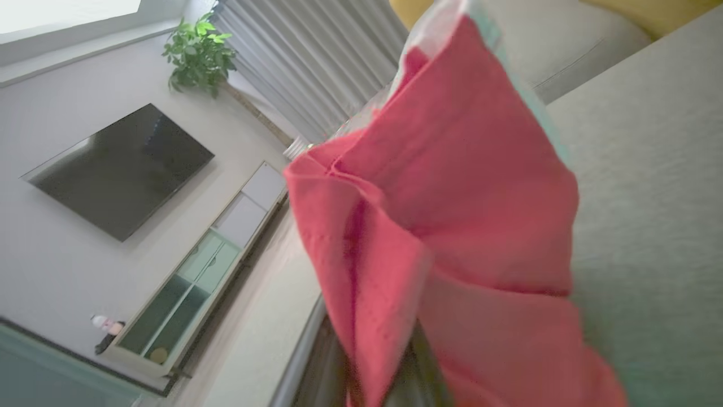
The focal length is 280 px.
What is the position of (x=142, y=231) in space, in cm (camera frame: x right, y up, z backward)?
(-173.4, -4.3, -215.8)

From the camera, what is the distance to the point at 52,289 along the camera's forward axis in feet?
5.453

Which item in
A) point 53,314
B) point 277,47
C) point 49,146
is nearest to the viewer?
point 53,314

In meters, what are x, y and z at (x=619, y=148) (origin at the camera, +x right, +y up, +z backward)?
(0.173, 0.052, -0.180)

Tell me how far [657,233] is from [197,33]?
3.775m

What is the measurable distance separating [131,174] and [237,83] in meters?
1.931

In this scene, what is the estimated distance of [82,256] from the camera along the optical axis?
1831mm

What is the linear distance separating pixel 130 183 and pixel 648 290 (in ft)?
9.521

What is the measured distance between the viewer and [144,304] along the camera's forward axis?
1758mm

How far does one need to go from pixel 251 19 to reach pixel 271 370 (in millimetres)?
4075

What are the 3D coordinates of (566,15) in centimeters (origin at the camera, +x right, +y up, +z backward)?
(34.2, 35.2, -44.6)

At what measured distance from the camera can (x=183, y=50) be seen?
276.0 cm

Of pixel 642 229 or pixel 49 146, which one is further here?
pixel 49 146

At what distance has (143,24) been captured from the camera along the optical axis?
2.764 m

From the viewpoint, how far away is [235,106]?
3331 mm

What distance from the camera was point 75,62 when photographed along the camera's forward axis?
2.247m

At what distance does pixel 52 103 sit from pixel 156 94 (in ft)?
2.734

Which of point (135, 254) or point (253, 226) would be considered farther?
point (253, 226)

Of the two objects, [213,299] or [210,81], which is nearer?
[213,299]

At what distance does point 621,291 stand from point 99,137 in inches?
122.76

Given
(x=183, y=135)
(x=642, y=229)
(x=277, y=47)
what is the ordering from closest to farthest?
(x=642, y=229) < (x=183, y=135) < (x=277, y=47)

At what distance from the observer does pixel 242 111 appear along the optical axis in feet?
11.090

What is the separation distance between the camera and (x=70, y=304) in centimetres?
169.6
